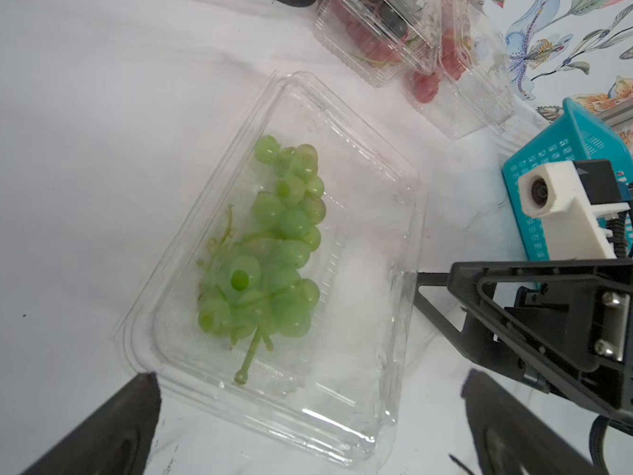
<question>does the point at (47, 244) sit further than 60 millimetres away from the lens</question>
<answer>Yes.</answer>
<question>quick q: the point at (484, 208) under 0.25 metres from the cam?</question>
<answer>No.</answer>
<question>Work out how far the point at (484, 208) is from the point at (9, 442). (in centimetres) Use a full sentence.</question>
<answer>A string stretched from the point at (484, 208) to the point at (9, 442) would measure 45.4 centimetres.</answer>
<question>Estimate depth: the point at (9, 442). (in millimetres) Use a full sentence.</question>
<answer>From where the picture was taken, the point at (9, 442) is about 132 millimetres away.</answer>
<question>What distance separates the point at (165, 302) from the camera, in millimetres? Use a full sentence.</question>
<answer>In camera coordinates, the point at (165, 302) has a depth of 176 millimetres.</answer>
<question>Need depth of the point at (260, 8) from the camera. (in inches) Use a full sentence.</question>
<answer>The distance from the camera to the point at (260, 8) is 10.7 inches.</answer>
